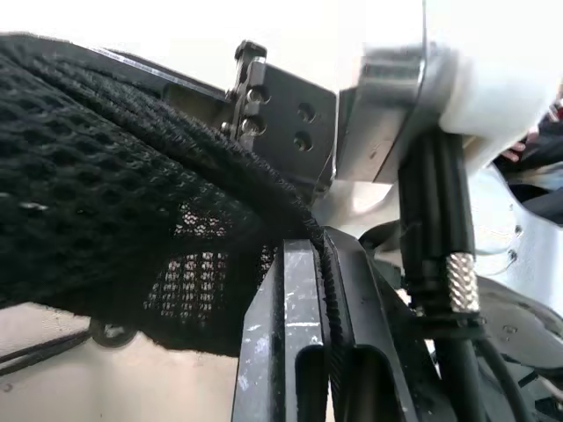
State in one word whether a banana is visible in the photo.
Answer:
No
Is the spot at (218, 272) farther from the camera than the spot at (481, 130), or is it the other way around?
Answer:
The spot at (218, 272) is the more distant one.
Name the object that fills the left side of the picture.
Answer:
black mesh fabric, perhaps a bag
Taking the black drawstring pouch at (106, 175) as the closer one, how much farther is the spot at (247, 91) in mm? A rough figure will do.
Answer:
26 mm behind.
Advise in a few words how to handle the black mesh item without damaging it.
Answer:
Grip gently and avoid snagging the mesh
